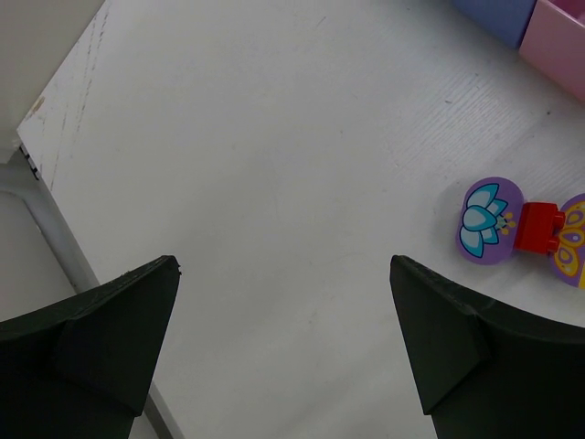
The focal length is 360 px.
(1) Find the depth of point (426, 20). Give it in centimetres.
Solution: 30.7 centimetres
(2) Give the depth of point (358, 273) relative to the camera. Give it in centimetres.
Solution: 31.8 centimetres
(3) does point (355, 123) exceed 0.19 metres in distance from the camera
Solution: yes
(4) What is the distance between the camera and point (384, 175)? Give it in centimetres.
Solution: 31.4 centimetres
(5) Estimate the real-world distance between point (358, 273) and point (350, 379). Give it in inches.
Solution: 3.7 inches
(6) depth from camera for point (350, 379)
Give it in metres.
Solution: 0.316 metres
